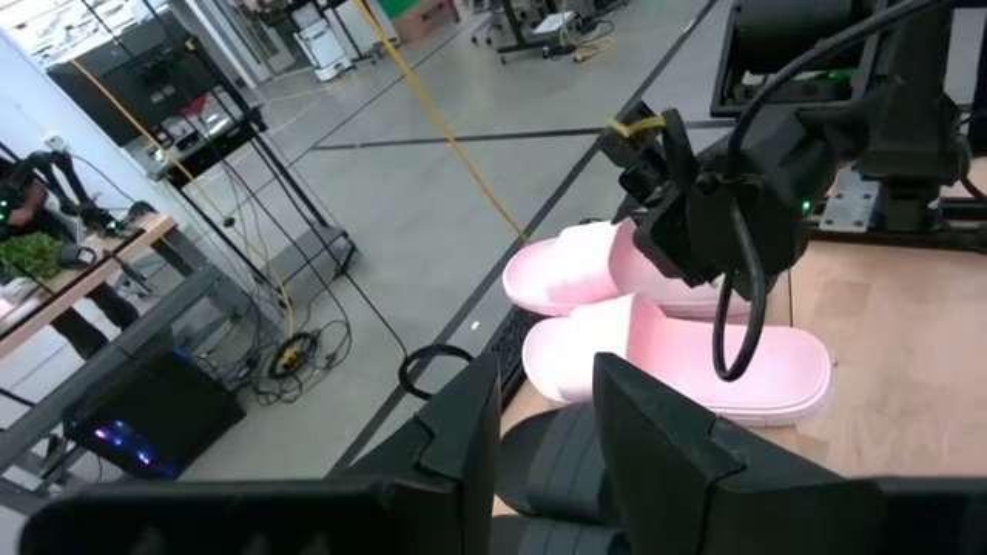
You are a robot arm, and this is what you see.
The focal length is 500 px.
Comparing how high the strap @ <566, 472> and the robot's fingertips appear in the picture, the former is lower.
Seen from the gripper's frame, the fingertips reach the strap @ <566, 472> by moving 4 centimetres right, 18 centimetres down and 18 centimetres forward.
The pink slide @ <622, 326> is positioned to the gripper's right.
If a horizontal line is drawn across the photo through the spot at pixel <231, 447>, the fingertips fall above it.
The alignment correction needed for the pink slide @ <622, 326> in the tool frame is 9 centimetres right and 12 centimetres down.
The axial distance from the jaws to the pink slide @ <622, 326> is 28 centimetres.
